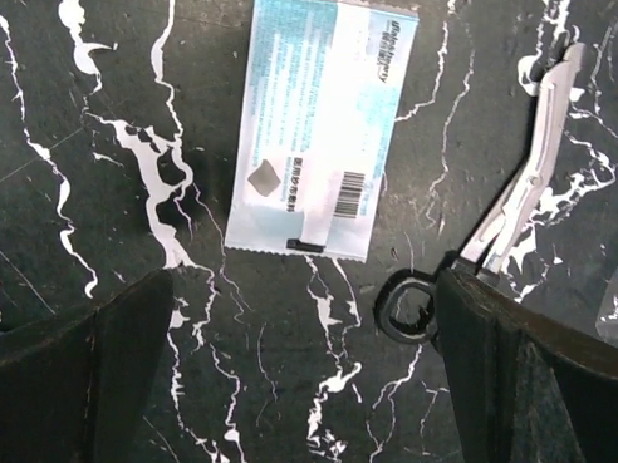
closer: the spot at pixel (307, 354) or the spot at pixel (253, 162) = spot at pixel (253, 162)
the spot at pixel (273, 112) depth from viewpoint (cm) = 18.6
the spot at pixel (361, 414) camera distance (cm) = 24.3
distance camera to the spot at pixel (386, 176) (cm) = 20.1
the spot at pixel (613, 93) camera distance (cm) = 19.6
